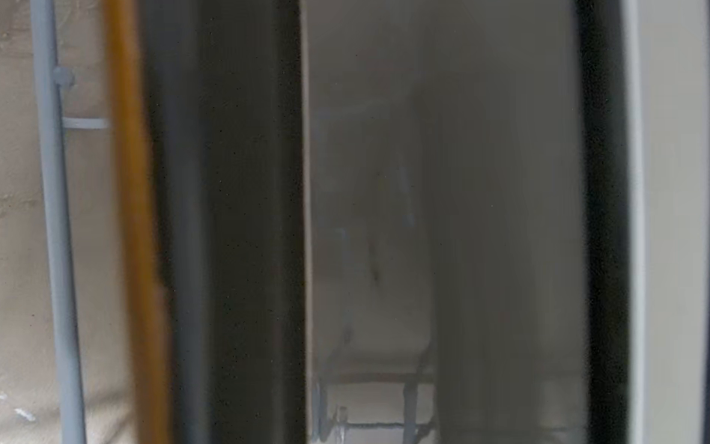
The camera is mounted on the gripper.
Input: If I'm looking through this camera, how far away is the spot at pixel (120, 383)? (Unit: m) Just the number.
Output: 0.228
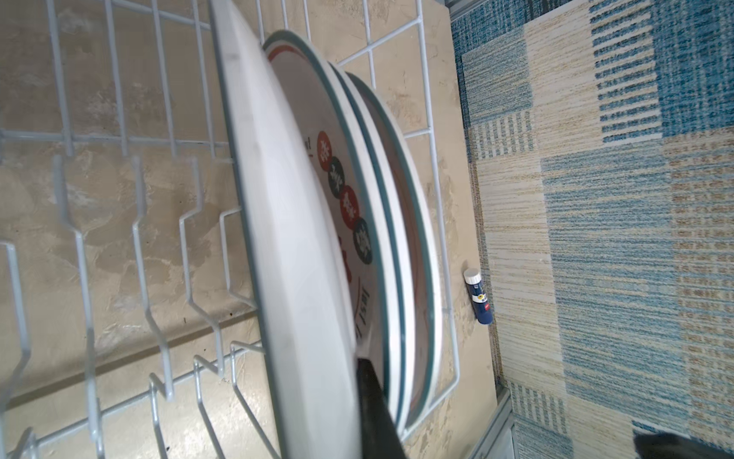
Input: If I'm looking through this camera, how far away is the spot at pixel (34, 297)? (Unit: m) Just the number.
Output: 0.152
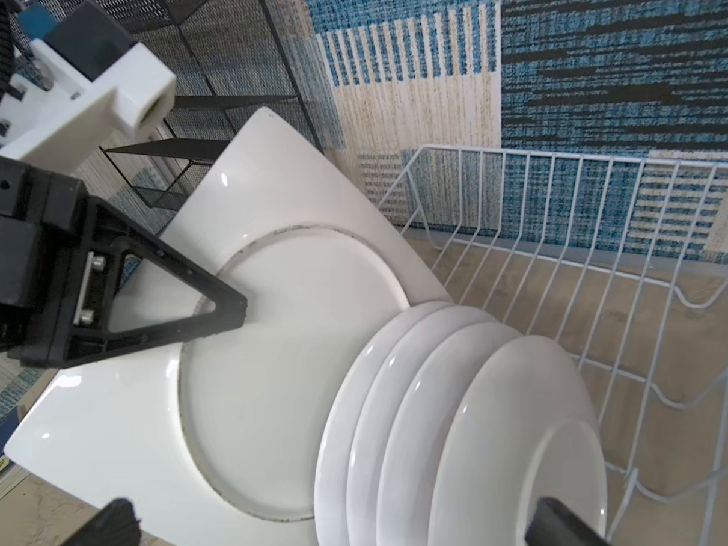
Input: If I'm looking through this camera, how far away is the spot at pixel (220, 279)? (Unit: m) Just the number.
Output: 0.210
